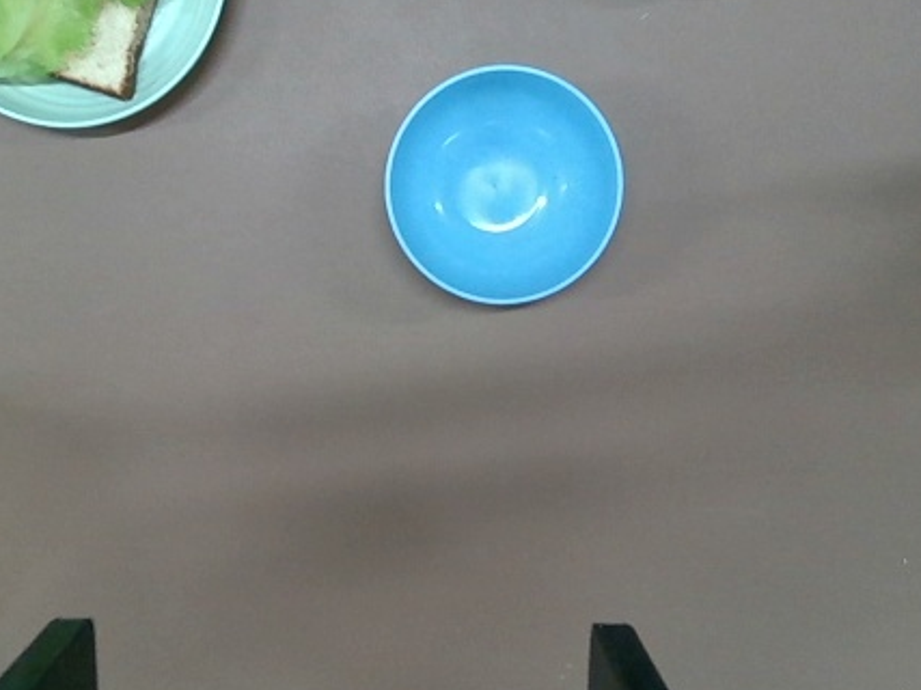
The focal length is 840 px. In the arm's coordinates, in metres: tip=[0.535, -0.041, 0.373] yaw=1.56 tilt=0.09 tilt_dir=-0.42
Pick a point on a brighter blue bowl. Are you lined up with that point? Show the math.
Brighter blue bowl: at (505, 160)
Spot straight below the gripper: (405, 322)
Offset right in the image ≈ 0.063 m
Offset up in the image ≈ 0.101 m
Image right, in the arm's axes = (cos(yaw), sin(yaw)) = (cos(1.56), sin(1.56)) = (0.011, 1.000)
Image up, in the arm's axes = (-sin(yaw), cos(yaw)) = (-1.000, 0.011)
Move = offset right × image right + offset up × image up = 0.063 × (0.011, 1.000) + 0.101 × (-1.000, 0.011) = (-0.100, 0.064) m
New position = tip + move = (0.535, -0.041) + (-0.100, 0.064) = (0.435, 0.023) m
Distance to move = √((-0.100)² + 0.064²) = 0.119 m
Lined up (within 0.02 m)? 0.119 ≥ 0.02, so no
